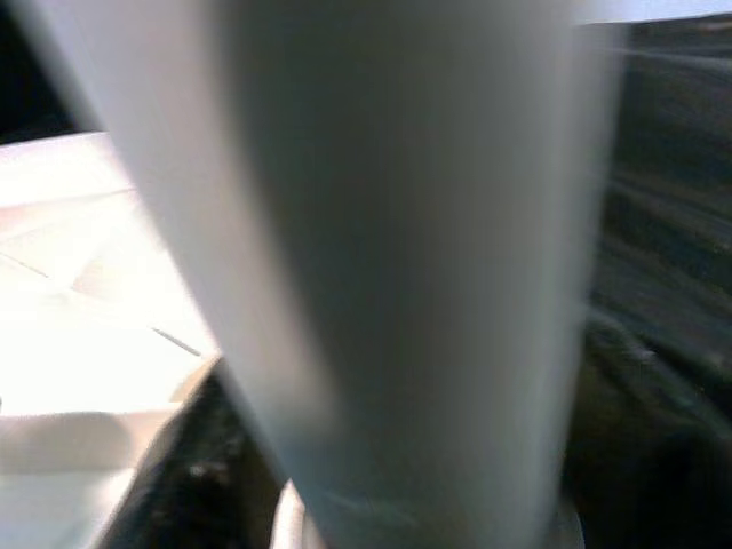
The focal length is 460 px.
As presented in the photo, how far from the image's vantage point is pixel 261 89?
47 millimetres

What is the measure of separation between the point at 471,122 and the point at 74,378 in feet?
0.571

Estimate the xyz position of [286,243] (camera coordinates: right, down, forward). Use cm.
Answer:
(-0.9, -0.3, 5.4)

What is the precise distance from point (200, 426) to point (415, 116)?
0.049 metres

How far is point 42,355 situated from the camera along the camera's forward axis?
0.177 m

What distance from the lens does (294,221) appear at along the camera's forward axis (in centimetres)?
5.3

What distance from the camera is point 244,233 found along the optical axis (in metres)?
0.056

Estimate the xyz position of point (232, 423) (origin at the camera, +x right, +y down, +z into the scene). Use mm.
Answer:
(-19, 21, 65)

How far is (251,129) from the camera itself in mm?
50

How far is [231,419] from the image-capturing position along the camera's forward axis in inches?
2.55

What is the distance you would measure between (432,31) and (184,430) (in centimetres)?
5.8

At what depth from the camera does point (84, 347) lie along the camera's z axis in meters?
0.181

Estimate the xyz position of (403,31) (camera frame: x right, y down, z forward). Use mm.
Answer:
(3, -22, 43)

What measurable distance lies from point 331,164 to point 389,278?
0.56 inches

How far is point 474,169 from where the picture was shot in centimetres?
5.2

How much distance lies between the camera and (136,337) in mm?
185

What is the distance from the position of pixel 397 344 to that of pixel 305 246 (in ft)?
0.054

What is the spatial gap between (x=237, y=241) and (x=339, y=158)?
0.018m
